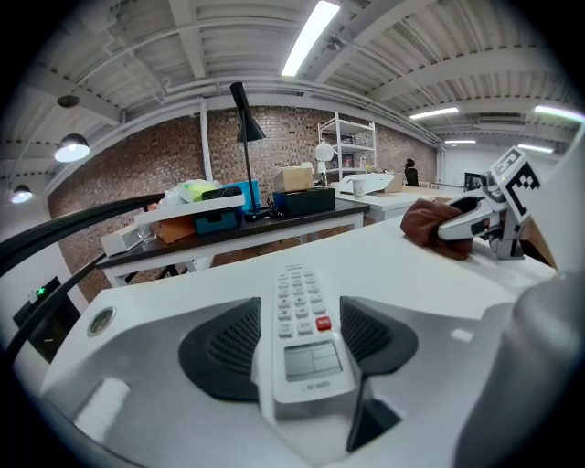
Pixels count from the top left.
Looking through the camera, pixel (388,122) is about 285 centimetres away.
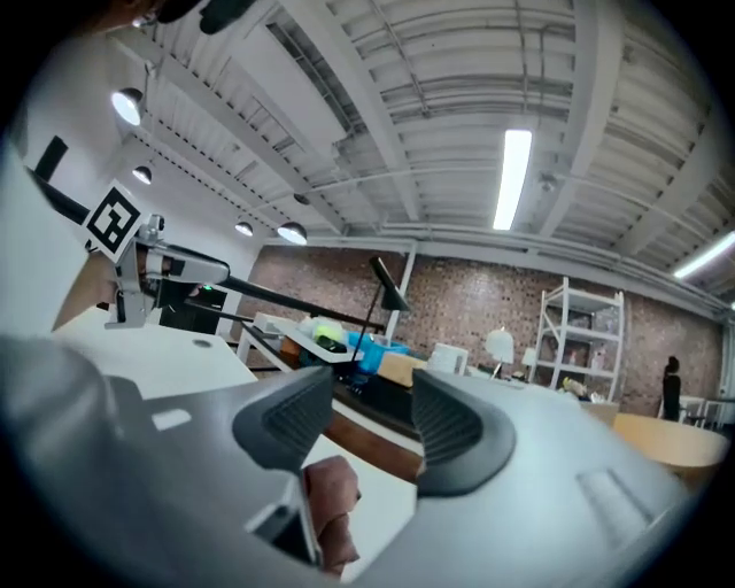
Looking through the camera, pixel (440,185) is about 208 centimetres away.
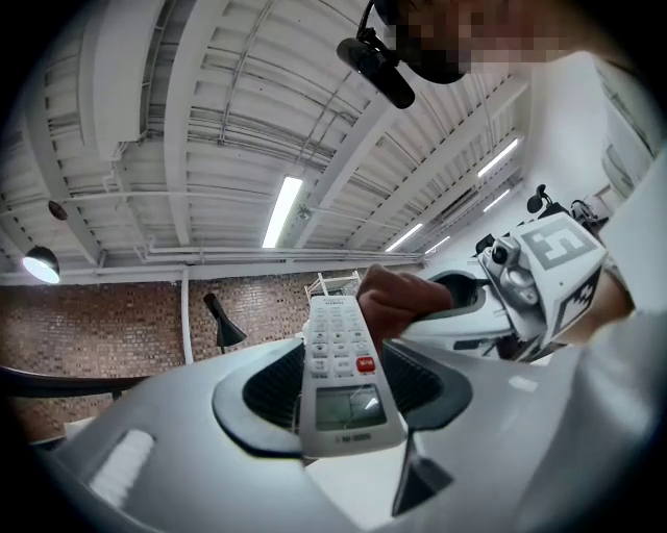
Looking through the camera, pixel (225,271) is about 241 centimetres away.
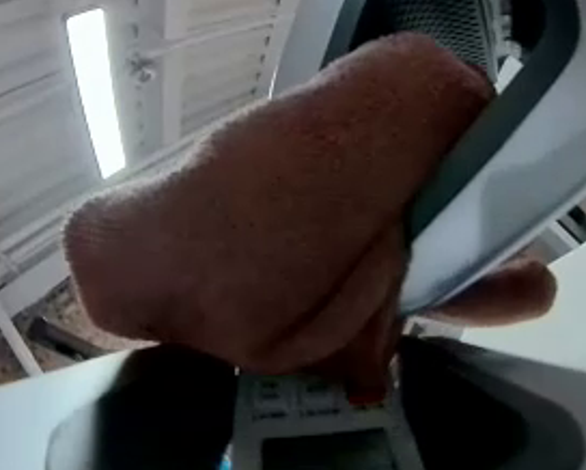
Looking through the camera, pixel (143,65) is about 166 centimetres away.
